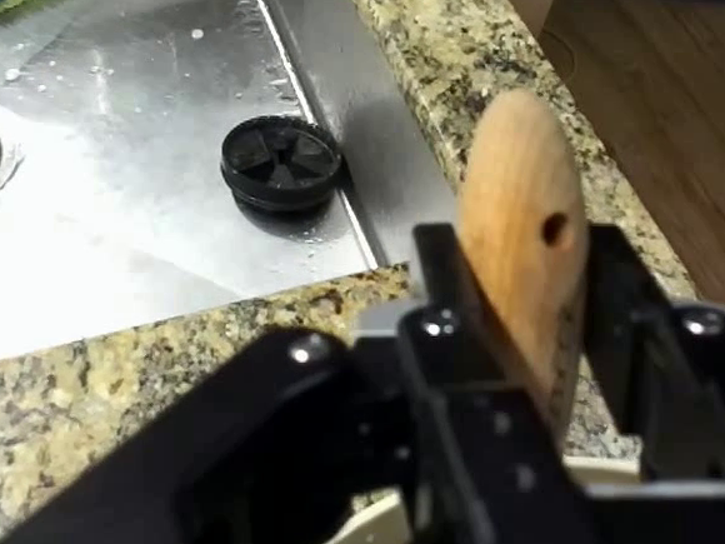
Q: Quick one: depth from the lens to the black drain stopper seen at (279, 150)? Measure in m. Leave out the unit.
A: 0.649
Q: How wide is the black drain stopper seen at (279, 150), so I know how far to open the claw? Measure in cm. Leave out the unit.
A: 8.4
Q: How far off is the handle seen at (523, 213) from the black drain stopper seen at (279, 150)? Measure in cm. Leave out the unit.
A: 50.4
